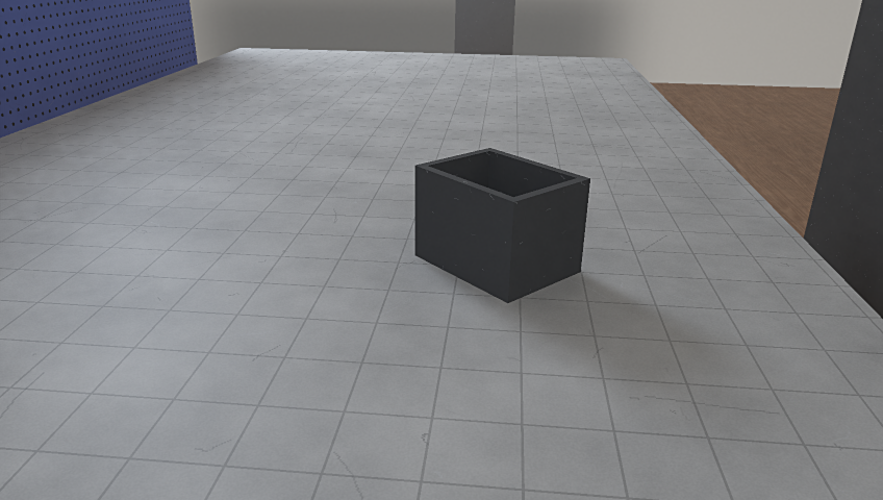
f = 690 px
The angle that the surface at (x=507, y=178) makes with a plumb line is 0 degrees.
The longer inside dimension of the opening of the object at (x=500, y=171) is 62 mm.
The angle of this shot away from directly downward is 66 degrees.
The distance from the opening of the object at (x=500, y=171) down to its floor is 47 mm.
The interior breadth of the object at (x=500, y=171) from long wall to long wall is 45 mm.
